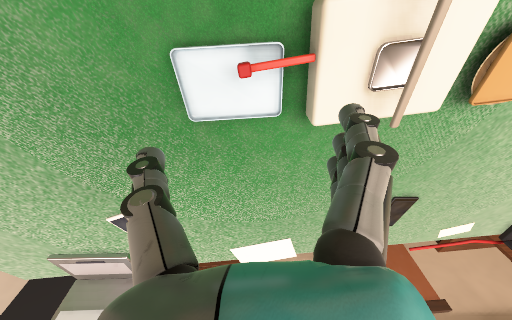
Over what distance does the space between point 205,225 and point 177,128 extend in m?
0.330

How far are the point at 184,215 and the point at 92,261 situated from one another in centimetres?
42.4

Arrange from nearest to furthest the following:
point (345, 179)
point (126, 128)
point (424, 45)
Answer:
point (345, 179), point (424, 45), point (126, 128)

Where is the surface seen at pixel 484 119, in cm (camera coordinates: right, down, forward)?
(44.6, -7.9, 35.3)

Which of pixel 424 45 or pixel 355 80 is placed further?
pixel 355 80

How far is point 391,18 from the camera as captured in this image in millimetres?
205

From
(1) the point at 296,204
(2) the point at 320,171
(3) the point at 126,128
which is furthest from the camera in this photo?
(1) the point at 296,204

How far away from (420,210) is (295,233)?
379mm

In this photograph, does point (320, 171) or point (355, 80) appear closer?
point (355, 80)

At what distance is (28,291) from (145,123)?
164.7 cm

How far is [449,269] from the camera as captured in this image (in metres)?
2.044

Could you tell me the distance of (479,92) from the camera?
0.290 metres

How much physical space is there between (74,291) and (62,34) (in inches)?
35.62

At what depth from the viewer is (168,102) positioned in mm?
305

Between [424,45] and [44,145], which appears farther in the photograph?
[44,145]

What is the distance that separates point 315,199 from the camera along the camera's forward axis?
19.22 inches

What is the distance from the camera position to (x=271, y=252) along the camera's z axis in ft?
2.203

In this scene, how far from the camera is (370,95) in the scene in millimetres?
261

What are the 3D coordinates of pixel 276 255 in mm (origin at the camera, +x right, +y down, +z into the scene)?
(78, 364, 689)

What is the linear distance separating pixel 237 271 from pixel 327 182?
44.9 cm

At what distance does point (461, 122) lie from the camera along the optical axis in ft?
1.164

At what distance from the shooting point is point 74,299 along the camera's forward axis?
0.664 metres

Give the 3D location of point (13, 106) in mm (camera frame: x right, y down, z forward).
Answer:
(-400, -88, 298)
